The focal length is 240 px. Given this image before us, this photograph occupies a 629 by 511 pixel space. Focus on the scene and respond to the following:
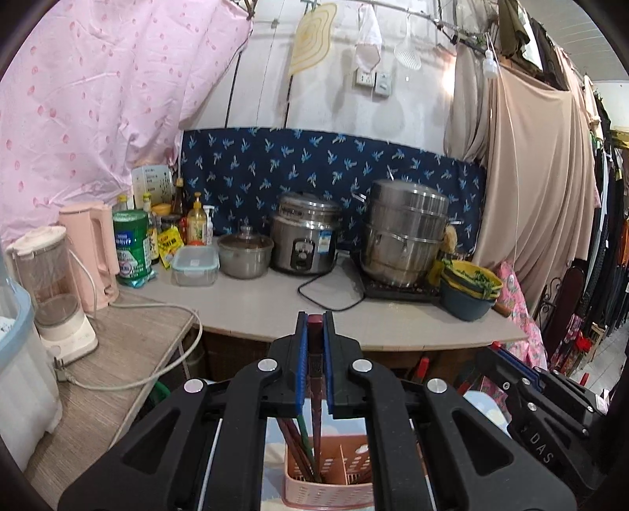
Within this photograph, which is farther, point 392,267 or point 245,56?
point 245,56

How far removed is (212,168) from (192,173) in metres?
0.10

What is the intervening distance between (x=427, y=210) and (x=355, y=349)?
0.67 m

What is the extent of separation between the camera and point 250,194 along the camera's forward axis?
1.02 metres

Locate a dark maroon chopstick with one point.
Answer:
(315, 346)

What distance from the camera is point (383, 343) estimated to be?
0.54 m

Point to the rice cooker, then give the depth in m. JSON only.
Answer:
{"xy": [305, 240], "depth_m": 0.770}

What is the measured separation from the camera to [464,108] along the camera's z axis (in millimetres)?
864

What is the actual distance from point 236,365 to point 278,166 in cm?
78.2

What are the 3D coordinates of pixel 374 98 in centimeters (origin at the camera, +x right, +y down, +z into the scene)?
(28.3, -75.2, 96.0)

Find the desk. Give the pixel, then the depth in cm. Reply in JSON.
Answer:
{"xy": [256, 311], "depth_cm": 60.3}

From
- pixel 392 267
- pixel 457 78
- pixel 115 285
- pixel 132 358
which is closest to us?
pixel 132 358

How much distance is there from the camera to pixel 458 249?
0.96 metres

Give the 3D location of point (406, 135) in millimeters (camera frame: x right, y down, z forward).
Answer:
(448, -586, 1024)

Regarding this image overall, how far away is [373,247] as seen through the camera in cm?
75.5

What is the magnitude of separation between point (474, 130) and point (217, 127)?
1203 millimetres

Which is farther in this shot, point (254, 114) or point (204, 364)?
point (254, 114)

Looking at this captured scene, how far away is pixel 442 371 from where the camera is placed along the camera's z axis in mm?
746

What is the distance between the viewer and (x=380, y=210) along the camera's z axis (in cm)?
71.4

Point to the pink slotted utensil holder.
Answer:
(330, 482)

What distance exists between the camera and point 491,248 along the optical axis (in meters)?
0.93
